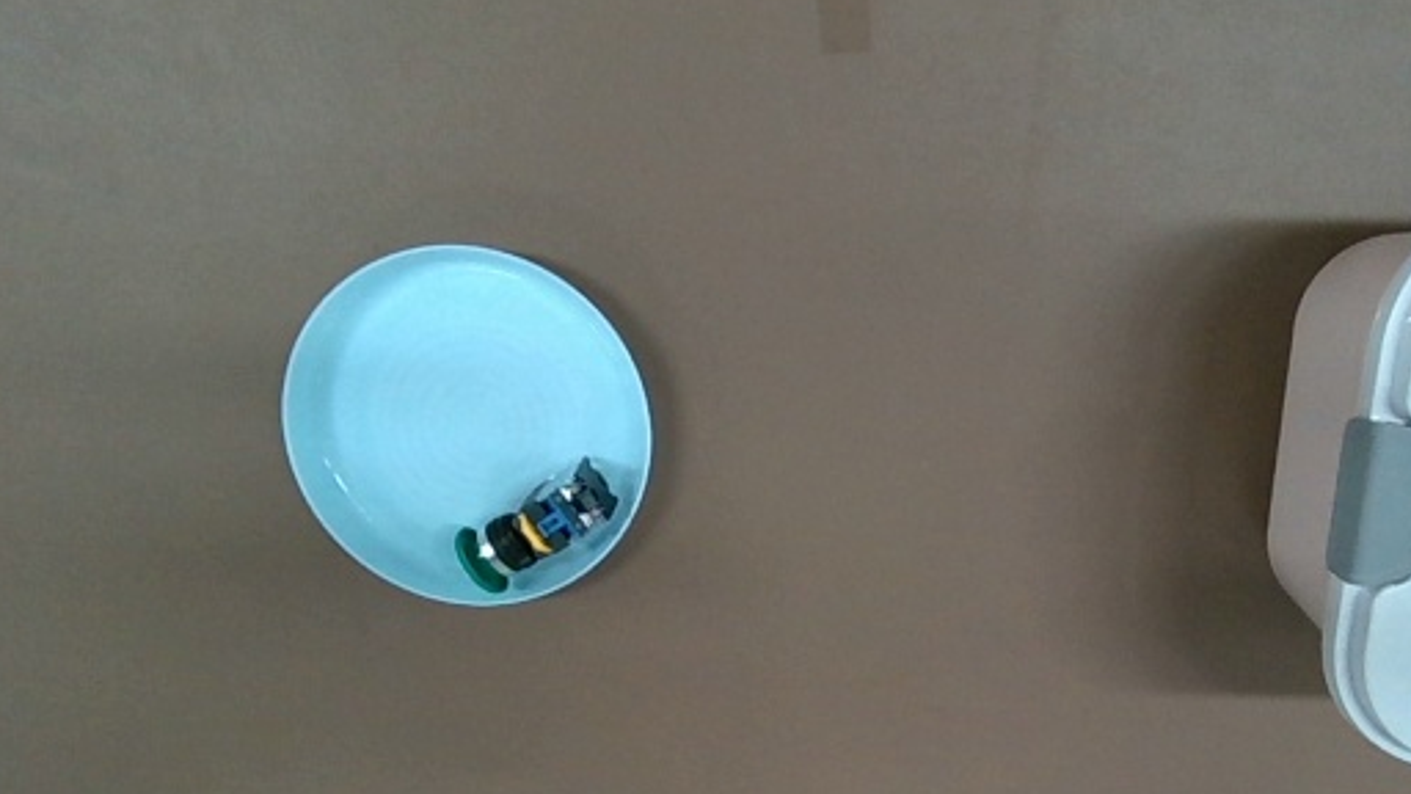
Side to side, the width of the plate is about 0.19 metres.
